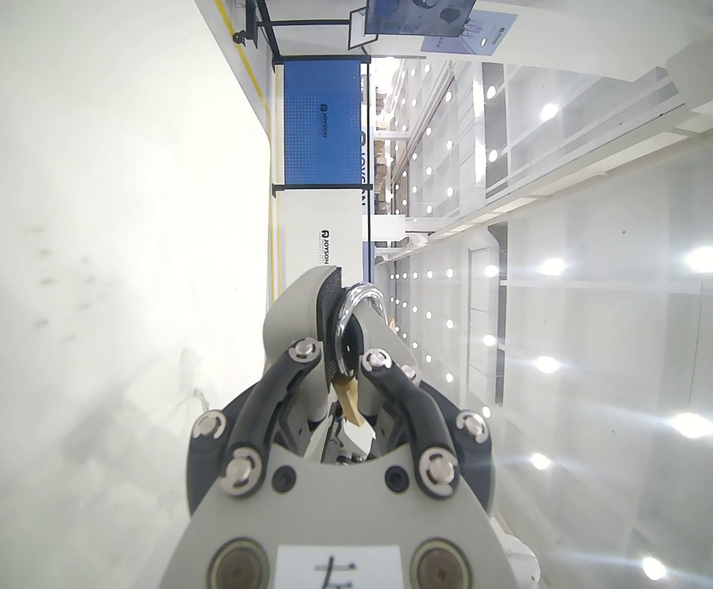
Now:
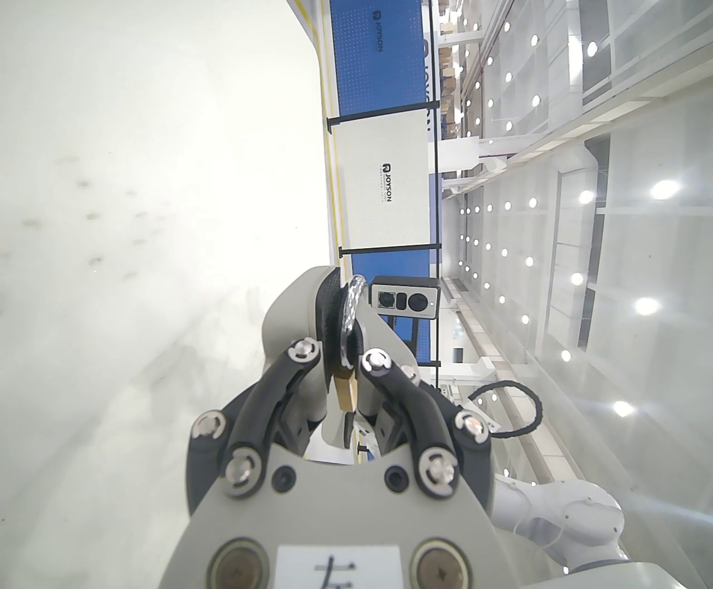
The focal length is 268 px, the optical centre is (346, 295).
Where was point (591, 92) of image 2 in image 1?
[492, 189]
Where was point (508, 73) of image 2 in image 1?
[428, 167]
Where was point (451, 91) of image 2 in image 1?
[383, 176]
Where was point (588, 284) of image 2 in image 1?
[498, 345]
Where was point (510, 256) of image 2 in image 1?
[433, 319]
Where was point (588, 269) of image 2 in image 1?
[497, 331]
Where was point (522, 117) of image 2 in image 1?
[439, 203]
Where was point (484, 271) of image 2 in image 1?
[412, 331]
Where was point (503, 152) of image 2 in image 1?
[425, 230]
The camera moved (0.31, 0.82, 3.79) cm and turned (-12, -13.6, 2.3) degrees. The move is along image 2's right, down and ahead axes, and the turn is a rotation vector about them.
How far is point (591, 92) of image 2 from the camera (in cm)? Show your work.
In image 1: (492, 189)
Lens distortion: too large to triangulate
Depth by eye ~ 440.6 cm
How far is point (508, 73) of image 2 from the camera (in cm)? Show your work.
In image 1: (428, 167)
Lens distortion: too large to triangulate
Depth by eye ~ 626.8 cm
